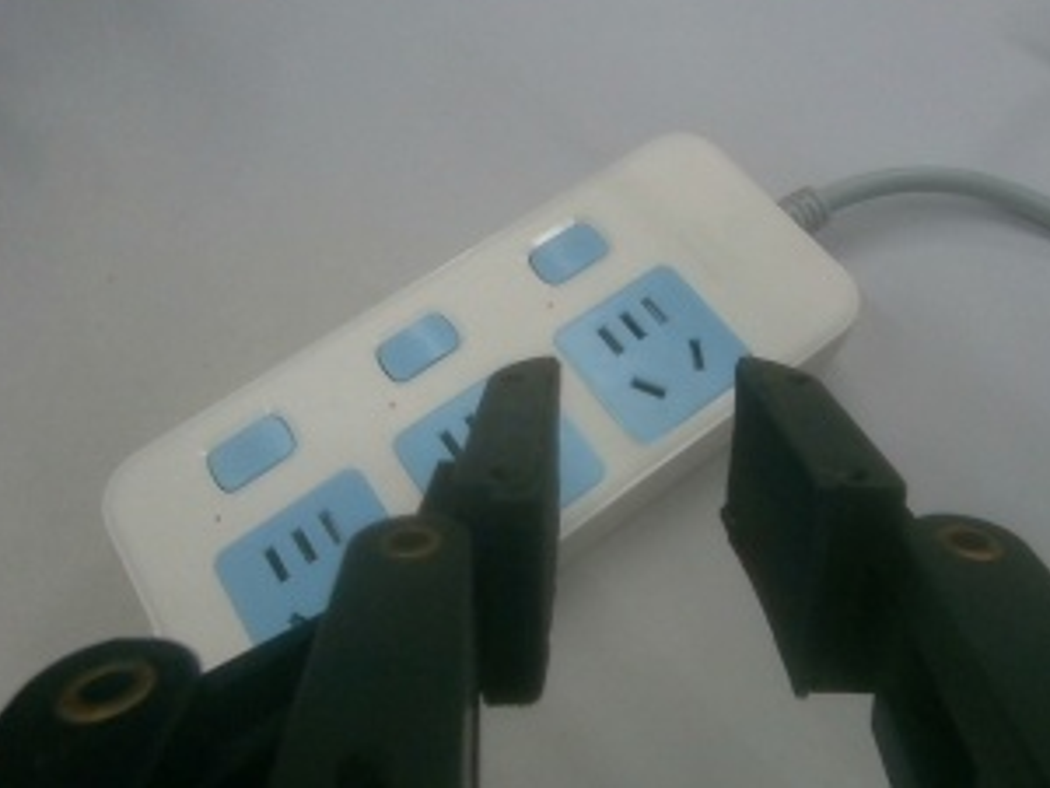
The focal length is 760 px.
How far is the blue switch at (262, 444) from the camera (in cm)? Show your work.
Real span ≈ 1.8 cm
Opposite edges: (216, 476), (288, 427)
Span in the image = sqrt((288 - 216)^2 + (476 - 427)^2) = 87 px
Depth = focal length * real span / span in the image = 760 * 1.8 / 87 = 15.7 cm
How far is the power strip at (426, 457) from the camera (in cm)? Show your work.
Real span ≈ 16.4 cm
Opposite edges: (155, 622), (803, 231)
Span in the image = sqrt((803 - 155)^2 + (622 - 231)^2) = 757 px
Depth = focal length * real span / span in the image = 760 * 16.4 / 757 = 16.5 cm
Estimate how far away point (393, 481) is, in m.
0.159
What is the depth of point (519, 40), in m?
0.254
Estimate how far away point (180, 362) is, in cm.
20.5
